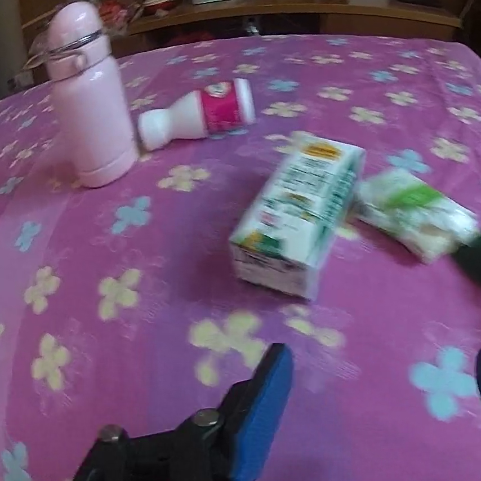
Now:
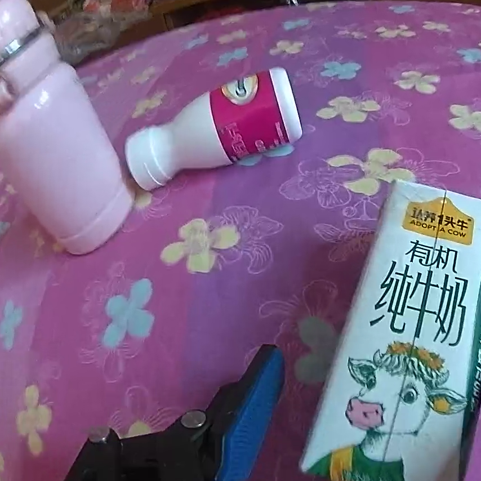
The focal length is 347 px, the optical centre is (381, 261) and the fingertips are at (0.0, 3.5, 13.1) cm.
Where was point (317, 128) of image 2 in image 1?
[262, 120]
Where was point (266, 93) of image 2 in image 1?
[233, 93]
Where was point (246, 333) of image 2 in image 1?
[208, 218]
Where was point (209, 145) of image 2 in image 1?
[194, 123]
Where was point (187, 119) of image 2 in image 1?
[180, 105]
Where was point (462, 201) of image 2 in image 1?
[339, 145]
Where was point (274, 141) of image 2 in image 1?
[235, 124]
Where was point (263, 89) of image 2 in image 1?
[232, 89]
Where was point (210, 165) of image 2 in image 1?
[193, 136]
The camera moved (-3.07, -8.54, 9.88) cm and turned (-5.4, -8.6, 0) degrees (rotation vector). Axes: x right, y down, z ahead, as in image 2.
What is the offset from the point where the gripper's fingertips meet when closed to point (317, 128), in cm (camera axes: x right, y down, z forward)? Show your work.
Same point in image 1: (262, 120)
Lens distortion: too large to triangulate
Depth by eye: about 22.0 cm
Right of the camera: about -4.3 cm
Down from the camera: about -9.0 cm
Offset = (right, down, depth) - fingertips = (-4.3, -9.0, 22.0) - (0.0, 3.5, 13.1) = (-4.3, -12.5, 8.9) cm
Would closing now pinch that exact spot? no
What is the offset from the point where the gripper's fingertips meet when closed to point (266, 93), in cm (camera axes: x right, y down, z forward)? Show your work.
Same point in image 1: (233, 93)
Lens distortion: too large to triangulate
Depth by eye: about 16.7 cm
Right of the camera: about -6.3 cm
Down from the camera: about -9.2 cm
Offset = (right, down, depth) - fingertips = (-6.3, -9.2, 16.7) - (0.0, 3.5, 13.1) = (-6.3, -12.7, 3.6) cm
Would closing now pinch that exact spot? no
